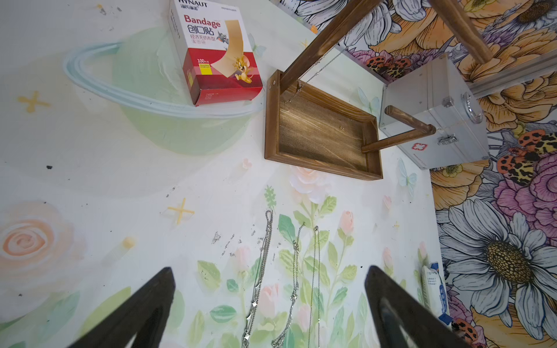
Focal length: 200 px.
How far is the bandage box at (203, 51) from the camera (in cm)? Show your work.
Real span ≈ 11.1 cm
Endpoints: (179, 59), (248, 38)
Span in the image = √((248 - 179)² + (59 - 38)²) = 72 px
Distance from the camera = focal length × real span / span in the image = 200 × 11.1 / 72 = 30.8 cm
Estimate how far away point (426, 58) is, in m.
0.59
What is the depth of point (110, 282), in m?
0.21
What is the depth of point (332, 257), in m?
0.38
